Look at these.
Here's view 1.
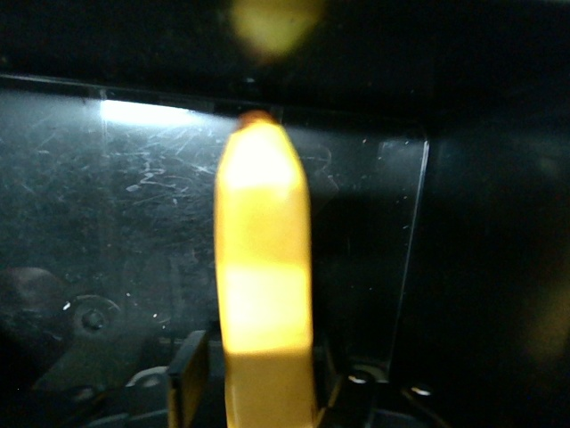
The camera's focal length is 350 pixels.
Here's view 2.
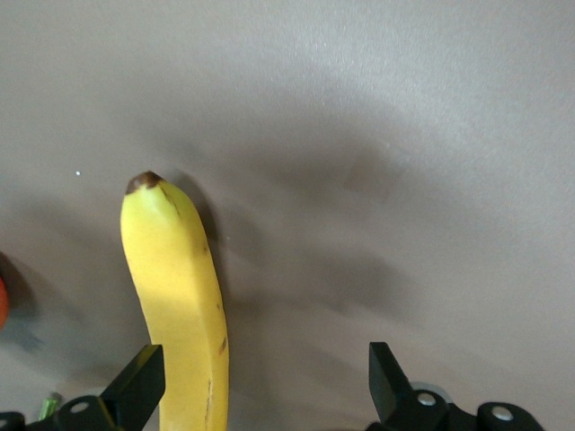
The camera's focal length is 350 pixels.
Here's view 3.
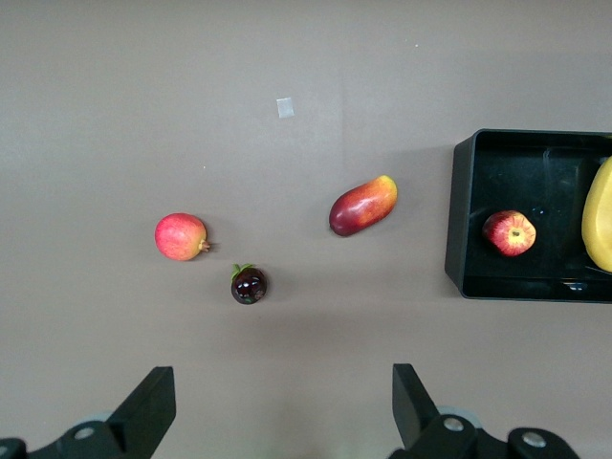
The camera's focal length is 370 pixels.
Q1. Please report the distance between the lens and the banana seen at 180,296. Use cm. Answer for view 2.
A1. 17.2 centimeters

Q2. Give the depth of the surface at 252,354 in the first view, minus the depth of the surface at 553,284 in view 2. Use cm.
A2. -5.7 centimeters

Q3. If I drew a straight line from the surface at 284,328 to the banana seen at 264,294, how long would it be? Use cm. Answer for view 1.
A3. 1.5 centimeters

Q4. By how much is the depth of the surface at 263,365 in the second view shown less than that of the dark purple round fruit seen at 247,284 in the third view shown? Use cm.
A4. 36.5 centimeters

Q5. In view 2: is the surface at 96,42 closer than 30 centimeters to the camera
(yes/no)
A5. yes

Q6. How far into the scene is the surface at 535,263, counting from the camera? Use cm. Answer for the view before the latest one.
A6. 17.8 centimeters

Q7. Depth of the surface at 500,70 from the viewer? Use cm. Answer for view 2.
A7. 15.3 centimeters

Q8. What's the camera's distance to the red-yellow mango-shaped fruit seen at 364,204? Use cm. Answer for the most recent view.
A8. 56.3 centimeters

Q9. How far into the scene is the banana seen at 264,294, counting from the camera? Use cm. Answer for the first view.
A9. 11.7 centimeters

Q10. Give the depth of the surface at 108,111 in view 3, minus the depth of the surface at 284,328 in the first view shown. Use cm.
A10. 49.0 centimeters

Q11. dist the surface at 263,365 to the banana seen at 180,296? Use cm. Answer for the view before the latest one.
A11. 8.3 centimeters

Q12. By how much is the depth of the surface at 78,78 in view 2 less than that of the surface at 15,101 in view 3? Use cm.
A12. 43.3 centimeters

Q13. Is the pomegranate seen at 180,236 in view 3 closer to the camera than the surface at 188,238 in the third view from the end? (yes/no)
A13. no

